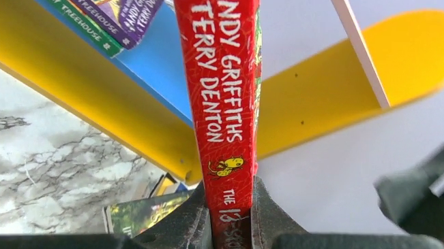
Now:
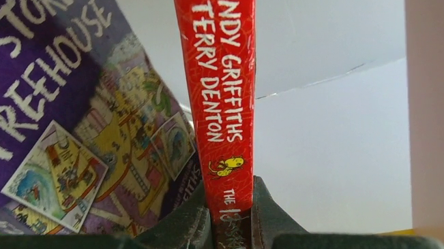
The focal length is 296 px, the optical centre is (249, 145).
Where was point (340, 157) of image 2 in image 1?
[314, 13]
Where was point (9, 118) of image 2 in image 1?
out of view
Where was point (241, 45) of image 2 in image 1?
moved
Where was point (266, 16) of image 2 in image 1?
out of view
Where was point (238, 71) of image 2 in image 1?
moved
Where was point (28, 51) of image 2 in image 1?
out of view
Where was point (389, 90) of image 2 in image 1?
out of view
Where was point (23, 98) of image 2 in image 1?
out of view
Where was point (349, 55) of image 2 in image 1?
out of view
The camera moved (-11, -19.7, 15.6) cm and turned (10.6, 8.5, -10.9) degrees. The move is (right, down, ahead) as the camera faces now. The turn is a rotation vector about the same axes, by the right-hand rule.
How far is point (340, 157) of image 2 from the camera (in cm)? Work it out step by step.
Match in image 1: (314, 13)
Lens distortion: small
With the camera's turn undone = (314, 13) rotated by (-10.6, -8.5, 10.9) degrees = (284, 86)
Shift in y = 86 − 157 = -71 px
Pixels from centre = 86 − 145 = -59 px
Depth = (focal length × move down − pixels from centre × move ahead) / shift = (296 × (-19.7) − (-59) × 15.6) / (-71) = (-5831.2 − (-920.4)) / (-71) = -4910.8 / (-71) = 69.2 cm
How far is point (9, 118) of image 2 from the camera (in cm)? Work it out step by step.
Match in image 1: out of view, so can't triangulate
Estimated depth ≈ 11.8 cm
